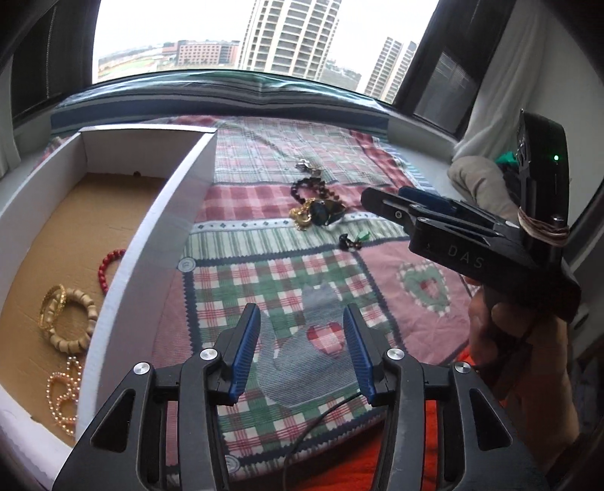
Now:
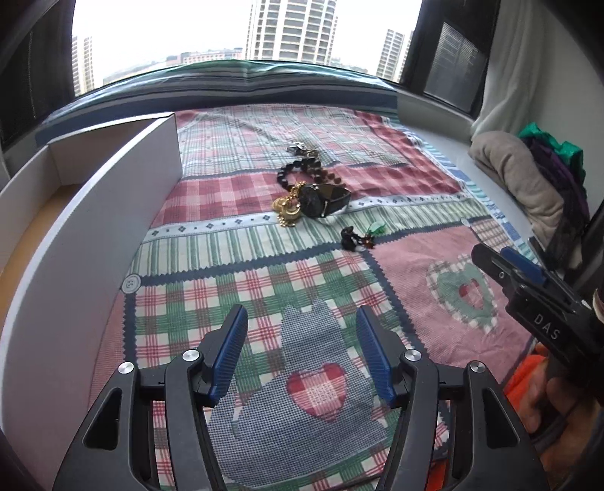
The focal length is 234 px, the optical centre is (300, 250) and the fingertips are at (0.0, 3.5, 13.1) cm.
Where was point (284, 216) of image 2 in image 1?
[298, 222]
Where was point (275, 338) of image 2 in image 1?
[298, 304]
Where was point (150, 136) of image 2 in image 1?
[204, 150]
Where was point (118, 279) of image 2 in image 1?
[173, 261]
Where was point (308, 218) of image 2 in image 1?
[316, 225]
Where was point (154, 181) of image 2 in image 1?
[197, 185]
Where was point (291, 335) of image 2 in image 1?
[308, 303]
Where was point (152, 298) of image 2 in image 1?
[206, 276]
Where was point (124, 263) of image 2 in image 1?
[176, 249]
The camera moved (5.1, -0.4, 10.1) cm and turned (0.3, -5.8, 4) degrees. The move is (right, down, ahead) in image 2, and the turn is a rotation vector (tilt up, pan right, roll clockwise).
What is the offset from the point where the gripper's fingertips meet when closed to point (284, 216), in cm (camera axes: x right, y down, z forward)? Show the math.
Same point in image 1: (298, 222)
Lens distortion: small
Corrected for the turn = (298, 222) rotated by (-0.3, 5.8, -4) degrees = (320, 223)
Parallax in x = 320 - 284 = 36 px
Pixels from centre = 320 - 300 = 20 px
Depth = (focal length × move right - pixels from centre × move ahead) / parallax = (234 × 5.1 - 20 × 10.1) / 36 = (1193.4 - 202) / 36 = 991.4 / 36 = 27.5 cm
Right of the camera = (x - centre x) × depth / focal length = (284 - 300) × 27.5 / 234 = -1.9 cm
Down from the camera = (y - centre y) × depth / focal length = (216 - 250) × 27.5 / 234 = -4.0 cm
Offset = (right, down, depth) - fingertips = (-1.9, -4.0, 27.5) - (0.0, 3.5, 13.1) = (-1.9, -7.5, 14.4) cm
Between the fingers? no
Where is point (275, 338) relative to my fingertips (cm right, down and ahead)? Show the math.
Same point in image 1: (298, 304)
Lens distortion: small
Corrected for the turn = (298, 304) rotated by (-0.3, 5.8, -4) degrees = (326, 305)
Parallax in x = 326 - 275 = 51 px
Pixels from centre = 326 - 300 = 26 px
Depth = (focal length × move right - pixels from centre × move ahead) / parallax = (234 × 5.1 - 26 × 10.1) / 51 = (1193.4 - 262.6) / 51 = 930.8 / 51 = 18.3 cm
Right of the camera ≈ -2.1 cm
Down from the camera ≈ 7.2 cm
Offset = (right, down, depth) - fingertips = (-2.1, 7.2, 18.3) - (0.0, 3.5, 13.1) = (-2.1, 3.7, 5.2) cm
Between the fingers? no
